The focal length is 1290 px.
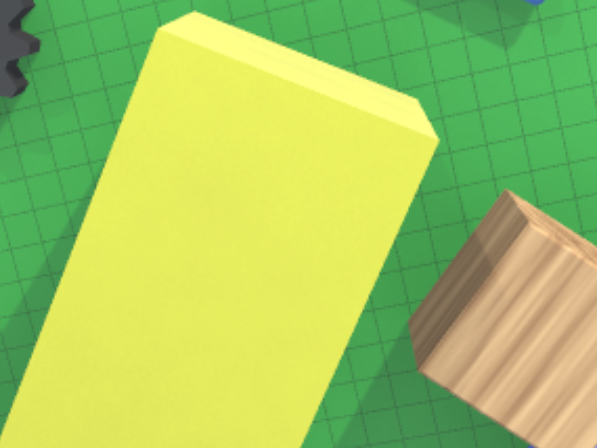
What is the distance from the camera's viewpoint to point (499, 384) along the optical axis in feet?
0.982

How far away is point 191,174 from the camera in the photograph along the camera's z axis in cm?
26.2

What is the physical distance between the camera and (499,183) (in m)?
0.332

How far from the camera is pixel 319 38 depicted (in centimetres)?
32.6

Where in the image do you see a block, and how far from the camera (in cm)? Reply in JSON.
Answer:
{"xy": [172, 375], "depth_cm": 27.1}
